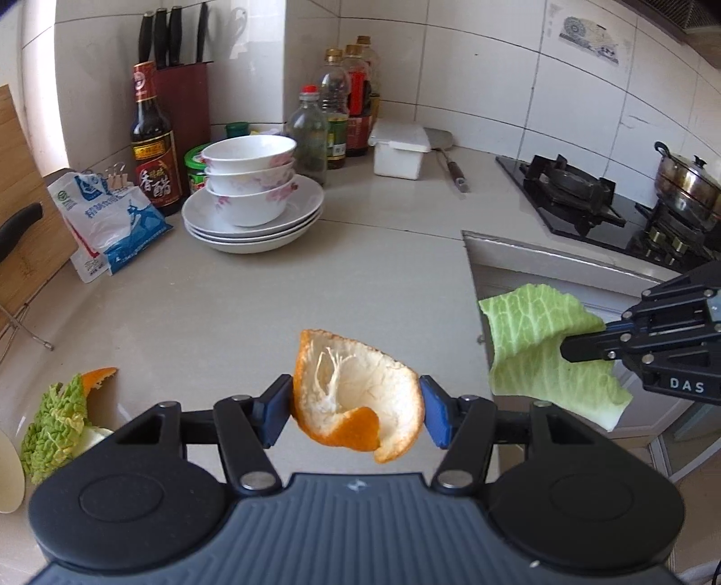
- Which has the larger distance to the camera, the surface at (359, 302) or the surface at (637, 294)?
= surface at (637, 294)
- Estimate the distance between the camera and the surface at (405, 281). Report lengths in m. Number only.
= 0.367
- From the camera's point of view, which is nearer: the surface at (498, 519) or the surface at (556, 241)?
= surface at (498, 519)
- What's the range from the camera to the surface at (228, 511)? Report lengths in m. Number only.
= 0.051
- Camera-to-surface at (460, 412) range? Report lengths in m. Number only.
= 0.104
